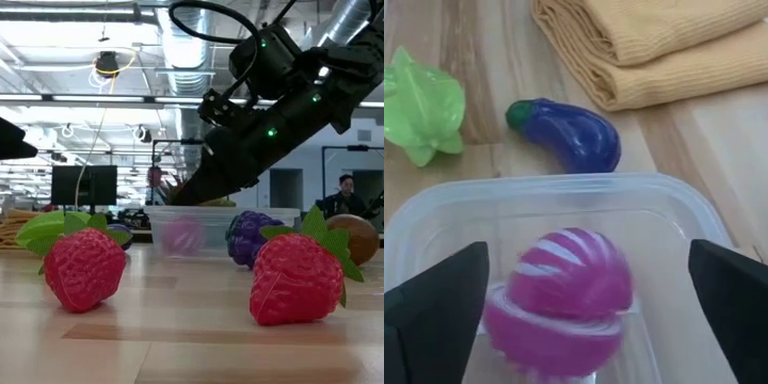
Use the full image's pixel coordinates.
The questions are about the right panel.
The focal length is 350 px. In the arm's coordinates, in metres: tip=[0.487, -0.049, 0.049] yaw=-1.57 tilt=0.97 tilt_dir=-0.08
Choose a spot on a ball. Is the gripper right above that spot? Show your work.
Ball: at (561, 293)
Going straight down, the gripper lands at: (580, 275)
Error right in the picture: about -0.007 m
Error up in the picture: about -0.007 m
Picture right, in the arm's axes = (cos(yaw), sin(yaw)) = (cos(-1.57), sin(-1.57)) = (0.001, -1.000)
Picture up, in the arm's axes = (-sin(yaw), cos(yaw)) = (1.000, 0.001)
Move = error right * picture right + error up * picture up = -0.007 * (0.001, -1.000) + (-0.007) * (1.000, 0.001) = (-0.007, 0.007) m
Target = tip + move = (0.487, -0.049) + (-0.007, 0.007) = (0.480, -0.042) m
Length of the move = sqrt((-0.007)^2 + 0.007^2) = 0.010 m
Lined up (within 0.02 m)? 0.010 < 0.02, so yes
